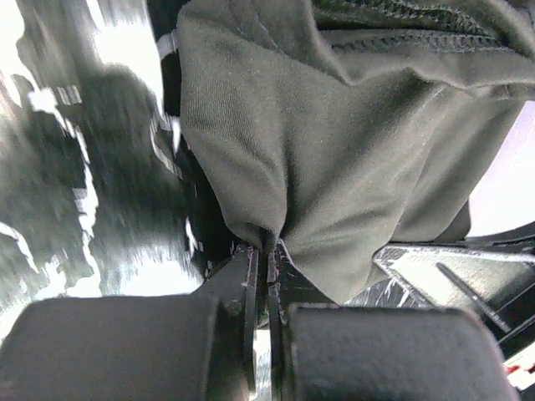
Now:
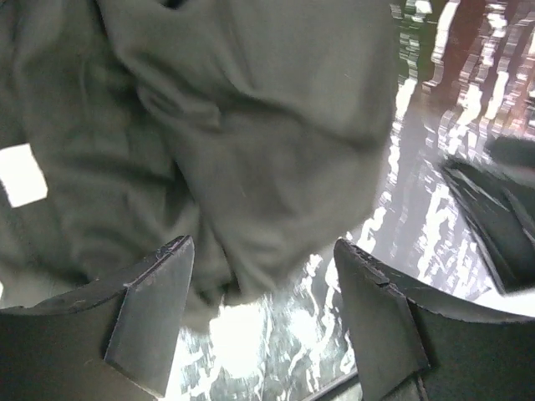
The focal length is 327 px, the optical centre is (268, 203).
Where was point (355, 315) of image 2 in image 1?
on the gripper
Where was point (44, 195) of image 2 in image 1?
out of view
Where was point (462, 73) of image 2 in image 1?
out of view
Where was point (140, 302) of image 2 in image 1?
on the gripper
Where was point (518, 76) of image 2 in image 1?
out of view
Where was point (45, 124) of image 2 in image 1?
out of view
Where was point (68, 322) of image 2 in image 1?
on the gripper
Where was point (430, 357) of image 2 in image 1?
on the gripper
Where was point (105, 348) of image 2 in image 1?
on the gripper
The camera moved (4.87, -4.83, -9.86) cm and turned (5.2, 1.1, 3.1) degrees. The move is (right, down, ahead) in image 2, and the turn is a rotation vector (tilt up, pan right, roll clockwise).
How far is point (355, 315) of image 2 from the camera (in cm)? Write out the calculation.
In image 1: it moves with the camera, so can't triangulate
Depth ≈ 11.8 cm
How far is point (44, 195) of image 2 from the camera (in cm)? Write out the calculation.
In image 1: out of view, so can't triangulate
Depth ≈ 16.6 cm
